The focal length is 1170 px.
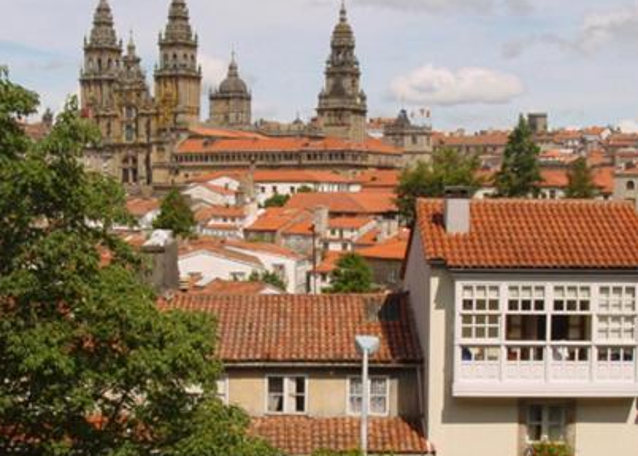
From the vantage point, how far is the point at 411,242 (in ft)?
79.4

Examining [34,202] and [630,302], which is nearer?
[34,202]

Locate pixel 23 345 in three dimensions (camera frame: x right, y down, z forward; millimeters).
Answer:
(-3669, 1455, 14417)

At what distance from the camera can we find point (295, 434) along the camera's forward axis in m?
20.9

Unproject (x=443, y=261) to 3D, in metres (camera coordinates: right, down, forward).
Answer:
(2.22, 0.60, 20.90)

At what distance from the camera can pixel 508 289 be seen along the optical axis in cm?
2090

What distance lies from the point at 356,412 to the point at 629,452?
4990mm

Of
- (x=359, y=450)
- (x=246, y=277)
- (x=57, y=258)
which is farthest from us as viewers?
(x=246, y=277)

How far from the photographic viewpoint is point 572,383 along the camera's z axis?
20791 millimetres

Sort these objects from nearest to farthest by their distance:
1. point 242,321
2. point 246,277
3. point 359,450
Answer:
point 359,450
point 242,321
point 246,277

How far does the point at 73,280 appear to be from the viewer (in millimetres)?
14991

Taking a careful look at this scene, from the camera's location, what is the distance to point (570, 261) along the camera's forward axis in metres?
20.9

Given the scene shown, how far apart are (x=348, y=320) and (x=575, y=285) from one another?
4.40m

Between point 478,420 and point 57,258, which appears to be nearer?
point 57,258

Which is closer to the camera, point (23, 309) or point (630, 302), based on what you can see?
point (23, 309)

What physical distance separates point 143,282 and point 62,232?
2.70 m

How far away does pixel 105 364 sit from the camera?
1548 cm

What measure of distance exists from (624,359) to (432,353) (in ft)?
11.2

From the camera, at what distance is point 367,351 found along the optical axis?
2071cm

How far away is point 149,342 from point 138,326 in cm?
43

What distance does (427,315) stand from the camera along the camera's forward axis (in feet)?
69.6

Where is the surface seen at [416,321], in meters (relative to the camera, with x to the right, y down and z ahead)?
(1.88, 1.81, 22.57)

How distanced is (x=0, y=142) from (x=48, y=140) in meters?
0.60
